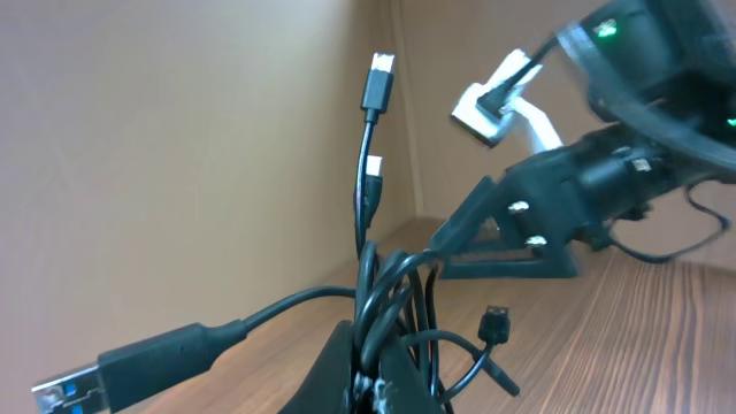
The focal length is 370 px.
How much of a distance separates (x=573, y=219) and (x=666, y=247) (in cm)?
73.2

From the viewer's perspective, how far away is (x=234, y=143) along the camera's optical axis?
0.684 meters

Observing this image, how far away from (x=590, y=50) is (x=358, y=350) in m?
0.248

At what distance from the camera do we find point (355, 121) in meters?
0.910

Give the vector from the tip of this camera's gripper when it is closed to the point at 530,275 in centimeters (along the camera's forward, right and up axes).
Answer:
(11.4, 9.2, -0.4)

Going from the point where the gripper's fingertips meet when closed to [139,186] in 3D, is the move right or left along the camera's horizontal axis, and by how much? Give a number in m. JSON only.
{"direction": "left", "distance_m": 0.357}

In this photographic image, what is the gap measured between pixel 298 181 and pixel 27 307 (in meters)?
0.477

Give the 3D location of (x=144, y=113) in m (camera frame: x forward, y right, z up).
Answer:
(0.569, -0.345, 0.146)

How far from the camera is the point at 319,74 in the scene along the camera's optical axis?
80.8 cm

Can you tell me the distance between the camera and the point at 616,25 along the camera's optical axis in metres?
0.226

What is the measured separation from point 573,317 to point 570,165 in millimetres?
532

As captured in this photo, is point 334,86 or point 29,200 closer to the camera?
point 29,200

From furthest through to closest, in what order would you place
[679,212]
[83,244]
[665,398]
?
[679,212], [83,244], [665,398]

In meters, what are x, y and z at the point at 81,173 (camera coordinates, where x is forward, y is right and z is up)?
(0.521, -0.406, 0.050)

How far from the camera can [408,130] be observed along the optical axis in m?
1.056

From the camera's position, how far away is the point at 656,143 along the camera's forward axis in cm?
21.8

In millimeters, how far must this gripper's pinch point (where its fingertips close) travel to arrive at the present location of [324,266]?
814

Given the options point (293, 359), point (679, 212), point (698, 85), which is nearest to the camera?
point (698, 85)

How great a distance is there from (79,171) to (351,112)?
55.2 cm

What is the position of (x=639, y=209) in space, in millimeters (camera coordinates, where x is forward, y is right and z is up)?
(233, 172, -1)

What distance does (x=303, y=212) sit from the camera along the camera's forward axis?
824 mm

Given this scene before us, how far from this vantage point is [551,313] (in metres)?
0.657

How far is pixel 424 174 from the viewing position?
3.548 feet

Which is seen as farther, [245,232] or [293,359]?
[245,232]

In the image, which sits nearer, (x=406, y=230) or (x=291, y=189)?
(x=291, y=189)

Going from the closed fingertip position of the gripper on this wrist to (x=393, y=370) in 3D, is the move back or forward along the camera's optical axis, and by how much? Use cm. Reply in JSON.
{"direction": "back", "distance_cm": 2.8}

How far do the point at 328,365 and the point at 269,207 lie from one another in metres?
0.718
